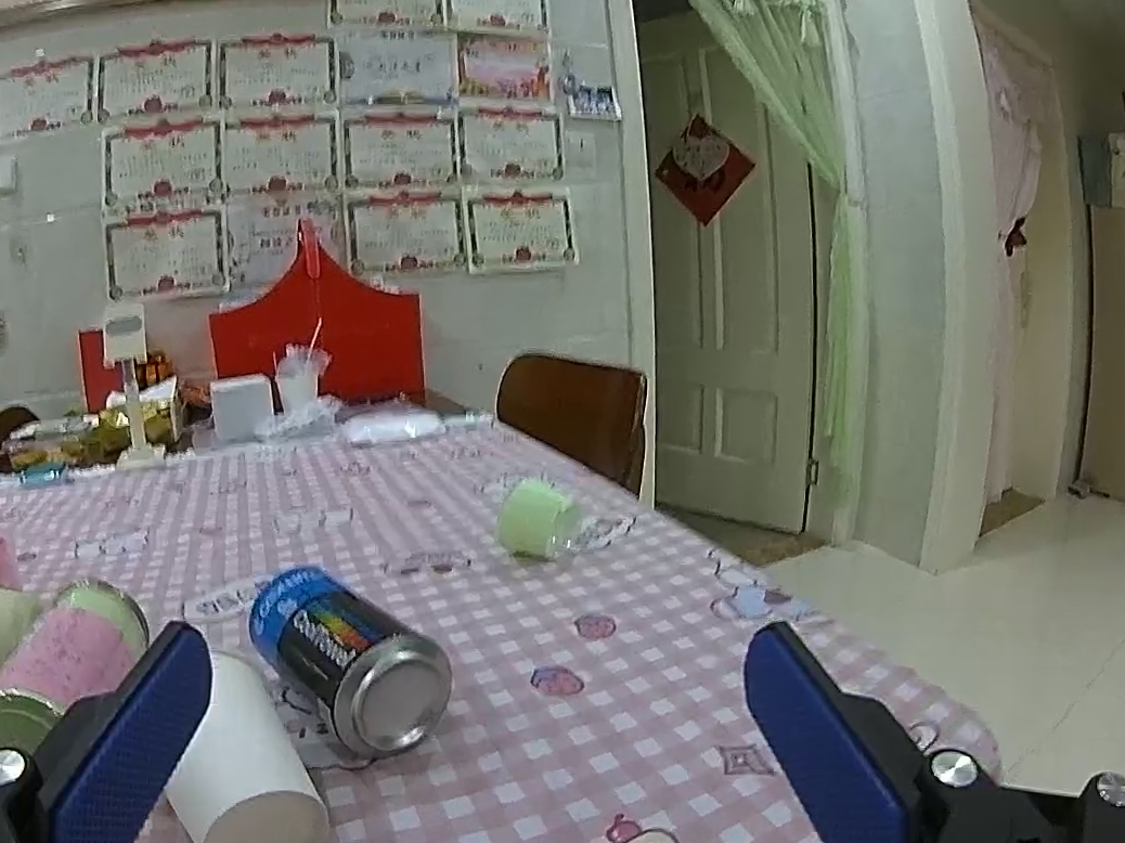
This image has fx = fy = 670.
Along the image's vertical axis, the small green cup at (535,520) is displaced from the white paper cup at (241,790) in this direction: up.
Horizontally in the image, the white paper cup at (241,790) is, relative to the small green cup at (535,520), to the left.
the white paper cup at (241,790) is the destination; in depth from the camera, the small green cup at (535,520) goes closer
